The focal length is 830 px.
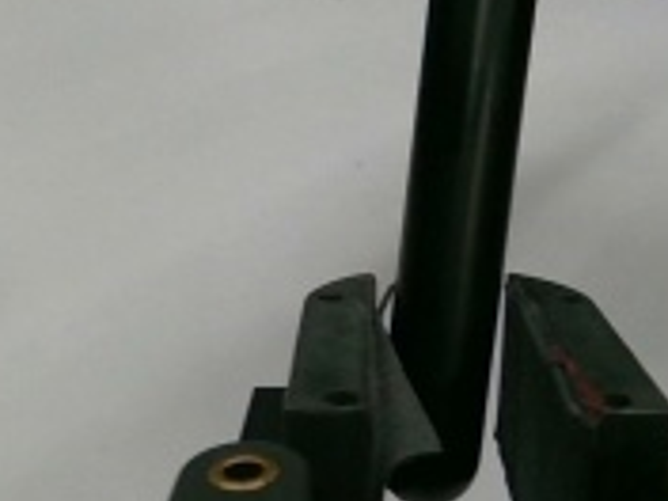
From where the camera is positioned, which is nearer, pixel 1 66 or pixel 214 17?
pixel 1 66

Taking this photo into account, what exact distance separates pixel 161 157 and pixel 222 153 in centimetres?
2.0

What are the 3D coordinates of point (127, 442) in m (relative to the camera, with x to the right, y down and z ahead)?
(-0.044, 0.041, 0.176)

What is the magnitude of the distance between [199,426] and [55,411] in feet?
0.106

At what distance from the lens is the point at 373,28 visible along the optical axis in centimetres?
37.9

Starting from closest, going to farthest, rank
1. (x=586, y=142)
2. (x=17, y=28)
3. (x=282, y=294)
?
(x=282, y=294), (x=586, y=142), (x=17, y=28)

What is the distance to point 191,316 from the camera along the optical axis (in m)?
0.211

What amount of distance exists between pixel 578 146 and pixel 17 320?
196mm

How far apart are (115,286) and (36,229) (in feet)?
0.122

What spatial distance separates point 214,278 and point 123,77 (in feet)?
0.447

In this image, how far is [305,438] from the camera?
71 mm

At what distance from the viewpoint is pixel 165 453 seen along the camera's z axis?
17.4cm

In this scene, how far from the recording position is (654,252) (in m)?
0.243

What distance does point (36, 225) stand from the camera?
243 mm

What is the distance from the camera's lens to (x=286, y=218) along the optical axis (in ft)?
0.819

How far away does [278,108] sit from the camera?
31.0 centimetres

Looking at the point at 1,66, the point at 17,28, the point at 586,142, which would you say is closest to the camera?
the point at 586,142

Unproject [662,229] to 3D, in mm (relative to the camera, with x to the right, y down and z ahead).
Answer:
(102, -6, 253)

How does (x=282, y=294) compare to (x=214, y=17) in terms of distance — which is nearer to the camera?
(x=282, y=294)

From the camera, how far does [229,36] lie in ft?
1.197

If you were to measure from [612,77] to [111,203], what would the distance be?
21.4cm

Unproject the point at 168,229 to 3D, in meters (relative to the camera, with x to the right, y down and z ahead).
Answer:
(-0.048, -0.006, 0.243)
